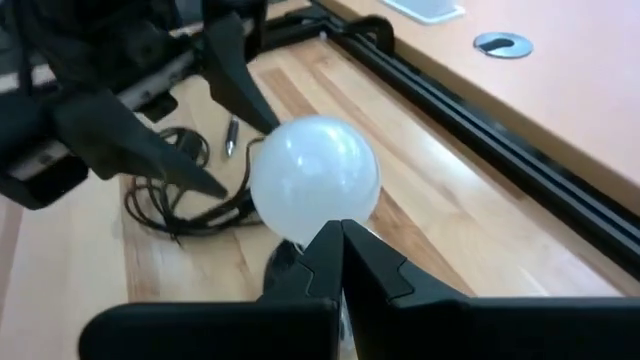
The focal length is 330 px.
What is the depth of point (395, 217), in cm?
28.1
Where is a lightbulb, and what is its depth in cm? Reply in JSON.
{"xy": [314, 183], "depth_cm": 12.4}
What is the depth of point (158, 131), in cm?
39.2
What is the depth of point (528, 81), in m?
0.386
